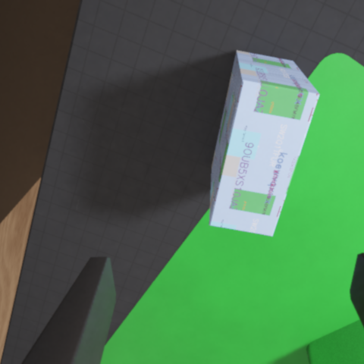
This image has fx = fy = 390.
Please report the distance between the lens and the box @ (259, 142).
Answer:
19.3 centimetres
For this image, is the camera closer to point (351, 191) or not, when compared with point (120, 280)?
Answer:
Yes
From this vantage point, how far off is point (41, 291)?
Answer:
36.7 centimetres
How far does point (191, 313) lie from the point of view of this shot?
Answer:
36.3 centimetres
